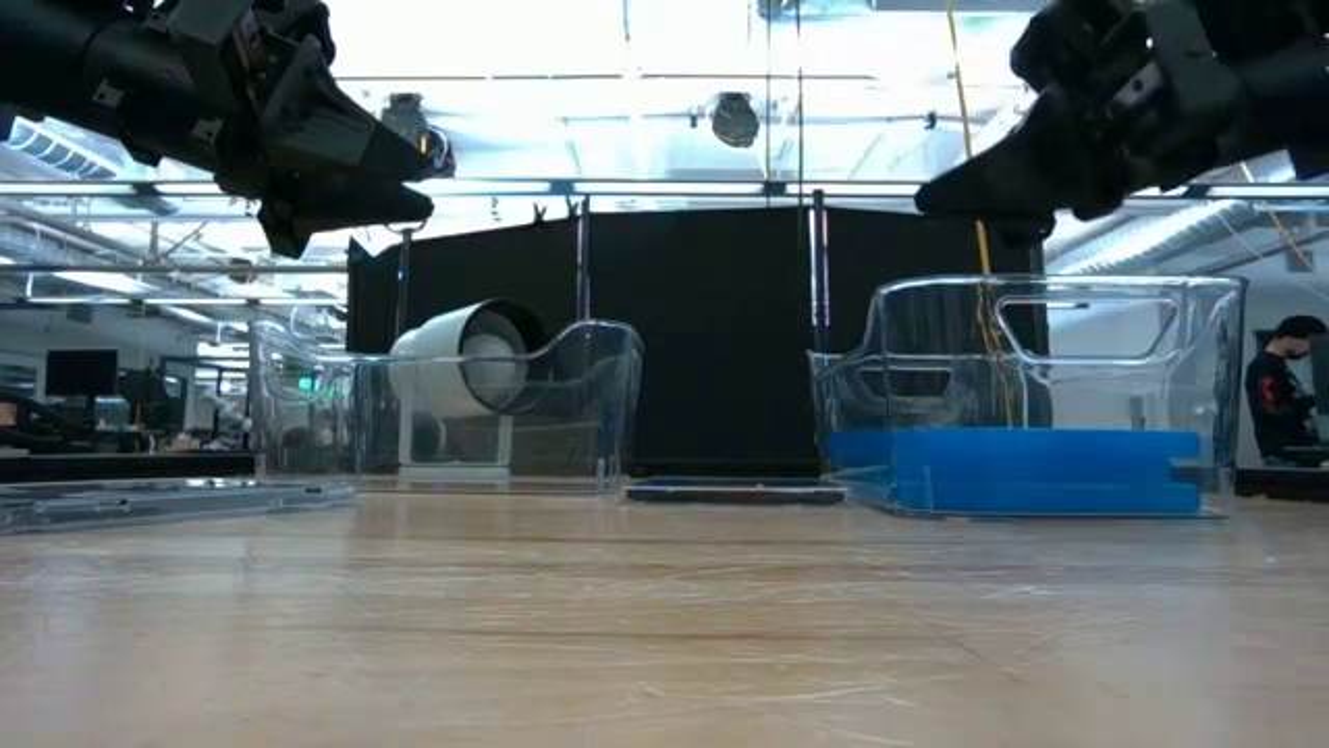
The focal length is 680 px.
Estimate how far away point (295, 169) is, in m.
0.371
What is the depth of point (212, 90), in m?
0.270
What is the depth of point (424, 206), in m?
0.377
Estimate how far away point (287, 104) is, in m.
0.310
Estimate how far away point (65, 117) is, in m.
0.323
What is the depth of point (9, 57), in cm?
30.2
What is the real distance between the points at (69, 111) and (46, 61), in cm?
2.2
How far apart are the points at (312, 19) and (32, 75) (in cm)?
12.5
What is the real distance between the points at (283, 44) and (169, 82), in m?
0.058
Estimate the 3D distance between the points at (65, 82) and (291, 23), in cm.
10.2
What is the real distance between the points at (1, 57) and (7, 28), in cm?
1.3
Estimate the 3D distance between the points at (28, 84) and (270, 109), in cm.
12.0
